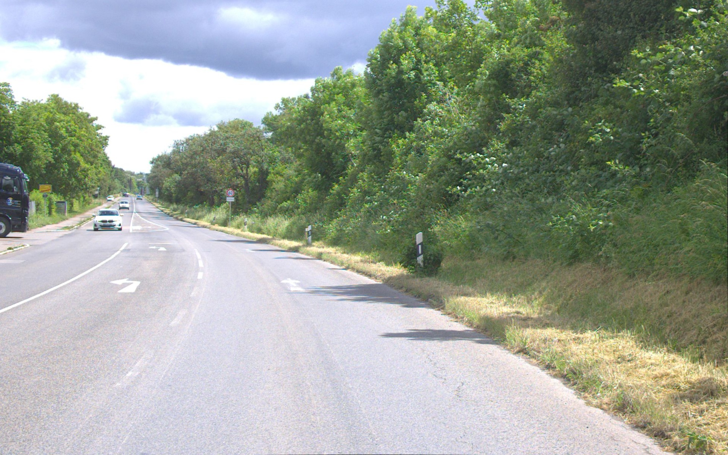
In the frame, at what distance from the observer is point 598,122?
76.4 feet

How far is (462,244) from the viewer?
96.6ft

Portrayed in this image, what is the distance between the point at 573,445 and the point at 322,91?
197 ft

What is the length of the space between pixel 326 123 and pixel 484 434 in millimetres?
58177

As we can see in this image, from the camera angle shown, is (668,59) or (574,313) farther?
(668,59)

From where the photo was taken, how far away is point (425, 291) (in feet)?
74.3

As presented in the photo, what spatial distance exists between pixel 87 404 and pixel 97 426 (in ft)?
3.15

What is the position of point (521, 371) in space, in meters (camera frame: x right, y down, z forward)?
(1.48, 1.36, 12.01)

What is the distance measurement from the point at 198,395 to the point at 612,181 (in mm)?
11101

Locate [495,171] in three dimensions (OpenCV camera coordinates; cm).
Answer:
(287, -108, 2775)

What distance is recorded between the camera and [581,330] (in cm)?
1406

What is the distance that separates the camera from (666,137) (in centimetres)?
2019

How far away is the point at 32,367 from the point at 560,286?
345 inches

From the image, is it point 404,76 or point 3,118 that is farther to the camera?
point 3,118

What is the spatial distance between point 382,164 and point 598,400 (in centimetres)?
4305

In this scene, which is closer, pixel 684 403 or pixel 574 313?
pixel 684 403

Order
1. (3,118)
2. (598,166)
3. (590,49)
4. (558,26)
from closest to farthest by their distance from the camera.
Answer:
(598,166), (590,49), (558,26), (3,118)

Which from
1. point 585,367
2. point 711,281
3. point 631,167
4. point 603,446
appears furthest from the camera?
point 631,167

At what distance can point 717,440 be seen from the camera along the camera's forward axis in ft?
25.5

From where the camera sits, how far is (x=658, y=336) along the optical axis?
42.8 ft

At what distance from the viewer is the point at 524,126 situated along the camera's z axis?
104ft

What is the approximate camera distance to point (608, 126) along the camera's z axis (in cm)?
2264

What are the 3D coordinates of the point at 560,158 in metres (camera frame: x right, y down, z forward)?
(3.98, -1.28, 25.95)
